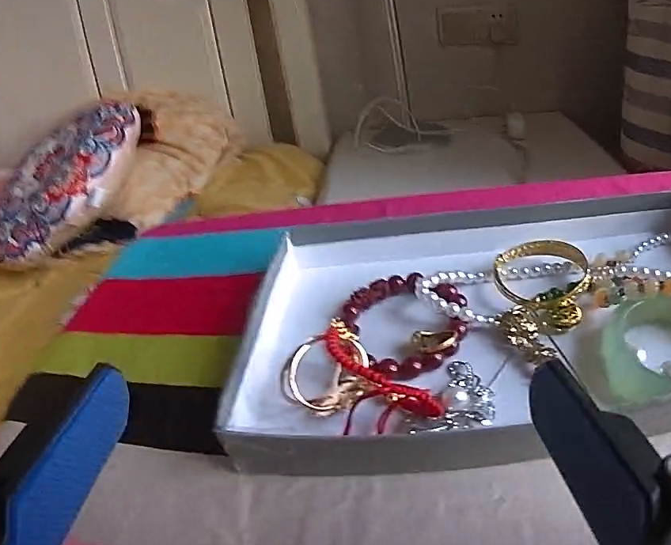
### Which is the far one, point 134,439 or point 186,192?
point 186,192

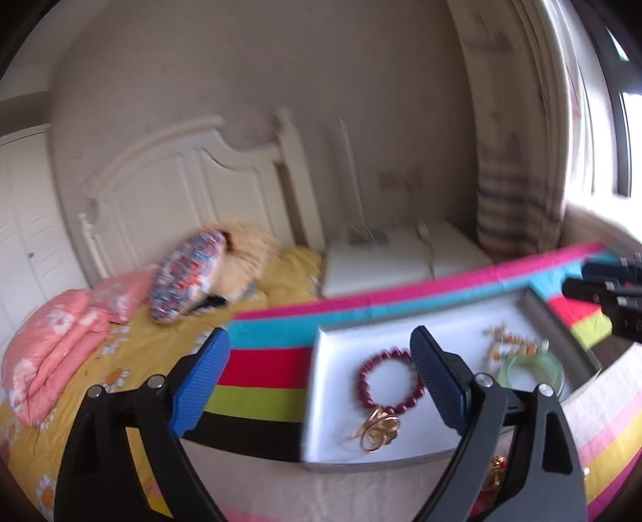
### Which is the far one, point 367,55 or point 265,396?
point 367,55

